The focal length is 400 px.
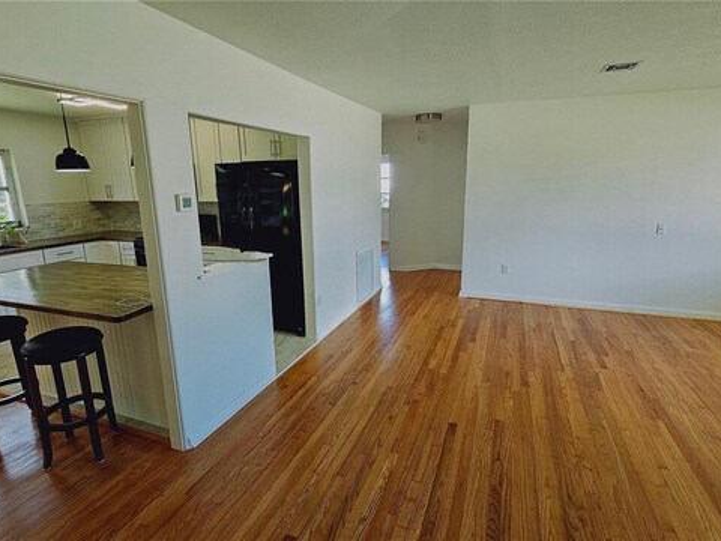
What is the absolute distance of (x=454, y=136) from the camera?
6.50 meters

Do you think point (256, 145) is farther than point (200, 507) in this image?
Yes

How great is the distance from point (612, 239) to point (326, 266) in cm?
329

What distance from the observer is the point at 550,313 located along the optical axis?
468 centimetres

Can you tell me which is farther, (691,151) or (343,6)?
(691,151)

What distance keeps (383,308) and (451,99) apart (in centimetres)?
251

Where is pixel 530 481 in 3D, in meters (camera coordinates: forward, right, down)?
(2.09, 0.89, 1.10)

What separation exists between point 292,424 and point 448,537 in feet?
3.89

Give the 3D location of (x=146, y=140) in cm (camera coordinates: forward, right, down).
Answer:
(194, -107, -65)

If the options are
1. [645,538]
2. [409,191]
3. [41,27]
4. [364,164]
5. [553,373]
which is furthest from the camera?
[409,191]

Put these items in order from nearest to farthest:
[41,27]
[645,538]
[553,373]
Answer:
[41,27]
[645,538]
[553,373]

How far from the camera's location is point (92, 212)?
18.2ft

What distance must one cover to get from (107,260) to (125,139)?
5.24 ft

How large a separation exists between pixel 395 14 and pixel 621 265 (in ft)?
13.2

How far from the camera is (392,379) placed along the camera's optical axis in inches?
124

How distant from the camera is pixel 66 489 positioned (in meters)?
2.02

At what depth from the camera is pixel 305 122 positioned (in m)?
3.36

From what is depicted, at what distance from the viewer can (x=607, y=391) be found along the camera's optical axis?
296cm

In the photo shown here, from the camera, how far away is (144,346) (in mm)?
2435

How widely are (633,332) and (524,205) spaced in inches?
70.5

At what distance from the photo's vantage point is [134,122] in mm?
1946

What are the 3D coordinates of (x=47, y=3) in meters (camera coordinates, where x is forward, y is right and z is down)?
(1.48, -1.20, -1.02)

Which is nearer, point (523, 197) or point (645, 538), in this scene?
point (645, 538)
